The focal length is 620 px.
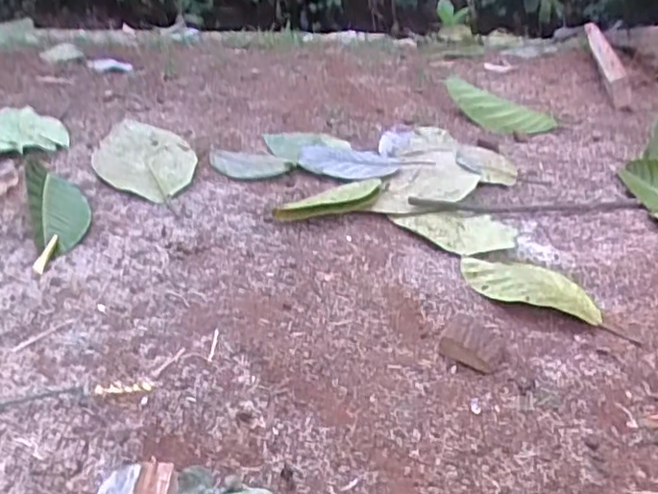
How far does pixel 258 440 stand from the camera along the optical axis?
0.534 metres

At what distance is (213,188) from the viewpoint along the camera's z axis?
872 millimetres

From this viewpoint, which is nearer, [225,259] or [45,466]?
[45,466]

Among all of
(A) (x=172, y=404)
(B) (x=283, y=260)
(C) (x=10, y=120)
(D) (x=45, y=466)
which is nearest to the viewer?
(D) (x=45, y=466)

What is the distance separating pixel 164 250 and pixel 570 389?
1.553ft

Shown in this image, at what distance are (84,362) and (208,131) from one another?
51.5 cm

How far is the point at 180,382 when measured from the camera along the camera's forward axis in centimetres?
58.3

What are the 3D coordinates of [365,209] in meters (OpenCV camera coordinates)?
(0.049, -0.051, 0.834)

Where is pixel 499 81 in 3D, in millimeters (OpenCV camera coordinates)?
(363, -352, 1323)

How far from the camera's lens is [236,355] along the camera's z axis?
617 mm

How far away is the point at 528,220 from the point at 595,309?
0.199m

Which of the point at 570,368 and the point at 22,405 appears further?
the point at 570,368

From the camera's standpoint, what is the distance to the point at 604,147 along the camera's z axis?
107.5cm

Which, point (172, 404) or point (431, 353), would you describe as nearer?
point (172, 404)

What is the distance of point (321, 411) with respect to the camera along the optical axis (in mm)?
570

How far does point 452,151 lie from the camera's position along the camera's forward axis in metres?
0.975

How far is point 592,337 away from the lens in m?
0.655

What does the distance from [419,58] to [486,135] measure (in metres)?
0.464

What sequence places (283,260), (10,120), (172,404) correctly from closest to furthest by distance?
(172,404)
(283,260)
(10,120)

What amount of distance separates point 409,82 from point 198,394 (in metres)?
0.900

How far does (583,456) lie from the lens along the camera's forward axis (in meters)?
0.535

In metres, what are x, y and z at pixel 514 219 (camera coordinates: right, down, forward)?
(0.253, -0.037, 0.850)

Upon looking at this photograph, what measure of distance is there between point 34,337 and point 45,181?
0.276 metres
